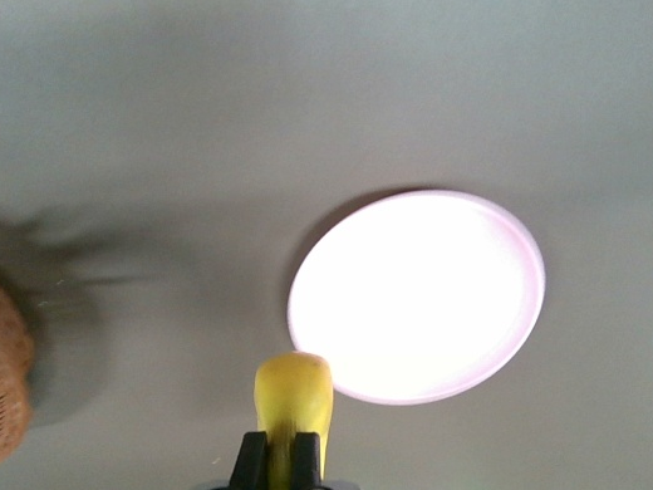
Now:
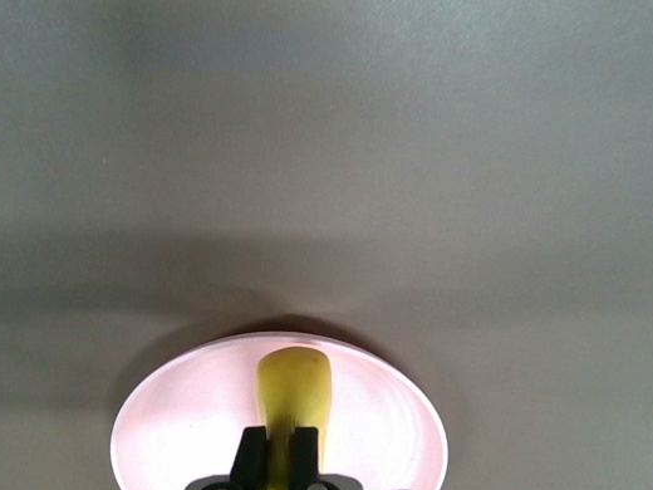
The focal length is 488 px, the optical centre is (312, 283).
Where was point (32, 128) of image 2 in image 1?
[224, 65]
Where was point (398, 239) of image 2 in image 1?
[489, 107]
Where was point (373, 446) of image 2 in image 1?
[483, 281]
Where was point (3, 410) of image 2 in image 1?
[201, 295]
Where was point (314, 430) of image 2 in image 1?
on the gripper
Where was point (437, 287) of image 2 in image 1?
[521, 141]
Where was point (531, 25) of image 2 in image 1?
out of view
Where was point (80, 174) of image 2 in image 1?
[258, 94]
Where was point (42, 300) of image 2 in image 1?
[230, 199]
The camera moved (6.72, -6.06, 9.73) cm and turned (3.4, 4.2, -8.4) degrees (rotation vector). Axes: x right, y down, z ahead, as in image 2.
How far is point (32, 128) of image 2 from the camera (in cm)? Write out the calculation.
Match in image 1: (224, 65)
Lens distortion: small
Corrected for the turn = (224, 65) rotated by (-3.4, -4.2, 8.4) degrees = (220, 83)
Shift in x = 220 − 32 = 188 px
Pixels from centre = 220 − 312 = -92 px
Depth = (focal length × move right − pixels from centre × move ahead) ÷ shift = (488 × 6.72 − (-92) × 9.73) ÷ 188 = (3279.36 − (-895.16)) ÷ 188 = 4174.52 ÷ 188 = 22.2 cm
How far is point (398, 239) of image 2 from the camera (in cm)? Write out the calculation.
Match in image 1: (489, 107)
Lens distortion: small
Corrected for the turn = (489, 107) rotated by (-3.4, -4.2, 8.4) degrees = (467, 167)
Shift in y = 167 − 239 = -72 px
Pixels from centre = 167 − 283 = -116 px
Depth = (focal length × move down − pixels from centre × move ahead) ÷ shift = (488 × (-6.06) − (-116) × 9.73) ÷ (-72) = (-2957.28 − (-1128.68)) ÷ (-72) = -1828.6 ÷ (-72) = 25.4 cm
